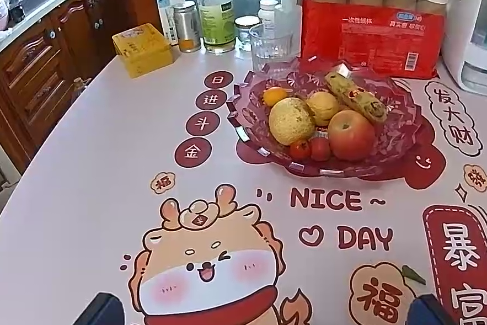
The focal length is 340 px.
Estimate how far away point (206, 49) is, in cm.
68.7
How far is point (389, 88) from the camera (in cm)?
47.5
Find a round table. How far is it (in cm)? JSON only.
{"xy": [54, 225], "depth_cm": 40.8}
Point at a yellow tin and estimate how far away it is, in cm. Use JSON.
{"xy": [143, 51], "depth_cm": 61.2}
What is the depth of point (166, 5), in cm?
64.7
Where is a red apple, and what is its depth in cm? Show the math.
Pixel: (351, 134)
Edges: (328, 128), (374, 146)
Size in pixels = √((374 - 328)² + (146 - 128)²) = 49 px
Actual size ≈ 6.5 cm
Distance = focal length · actual size / size in pixels = 340 · 6.5 / 49 = 45.1 cm
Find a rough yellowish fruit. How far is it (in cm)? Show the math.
Pixel: (290, 121)
Edges: (279, 100), (300, 143)
Size in pixels = √((300 - 279)² + (143 - 100)²) = 48 px
Actual size ≈ 6.5 cm
Distance = focal length · actual size / size in pixels = 340 · 6.5 / 48 = 46.0 cm
